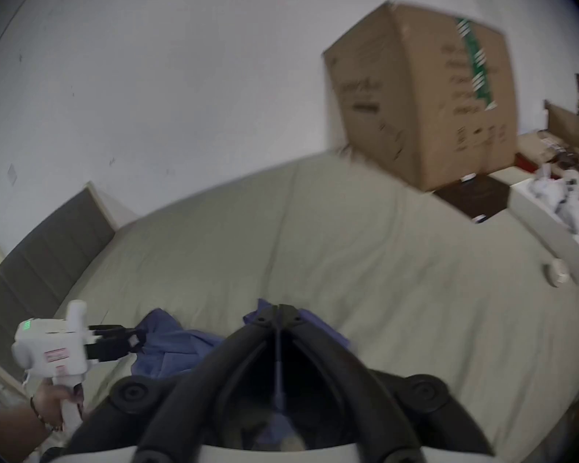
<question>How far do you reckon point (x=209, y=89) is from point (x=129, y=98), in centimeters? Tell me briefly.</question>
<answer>45.8 cm</answer>
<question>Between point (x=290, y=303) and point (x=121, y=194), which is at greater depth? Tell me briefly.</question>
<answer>The farther one is point (x=121, y=194).</answer>
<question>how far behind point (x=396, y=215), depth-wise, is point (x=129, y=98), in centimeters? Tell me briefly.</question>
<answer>Close to 26.6 cm.</answer>
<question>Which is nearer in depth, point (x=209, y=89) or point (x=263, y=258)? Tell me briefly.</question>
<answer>That's point (x=263, y=258).</answer>
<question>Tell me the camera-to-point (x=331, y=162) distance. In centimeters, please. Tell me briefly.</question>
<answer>It's roughly 82.2 cm from the lens.</answer>
